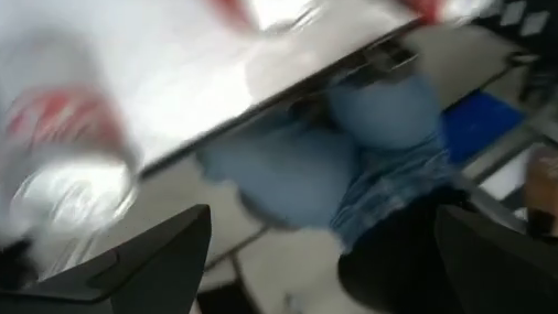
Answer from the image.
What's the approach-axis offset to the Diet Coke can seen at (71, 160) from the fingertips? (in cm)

5.3cm.

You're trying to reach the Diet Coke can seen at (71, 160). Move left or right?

Left.

